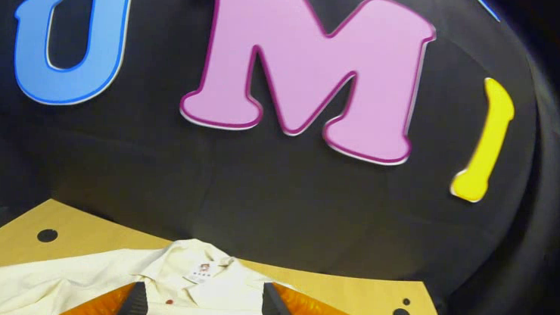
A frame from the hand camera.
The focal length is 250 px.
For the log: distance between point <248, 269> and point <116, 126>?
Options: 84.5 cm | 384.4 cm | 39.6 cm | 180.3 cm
39.6 cm
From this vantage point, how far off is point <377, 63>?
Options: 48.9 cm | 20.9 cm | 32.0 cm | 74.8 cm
32.0 cm
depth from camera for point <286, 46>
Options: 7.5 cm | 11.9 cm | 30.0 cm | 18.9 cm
30.0 cm
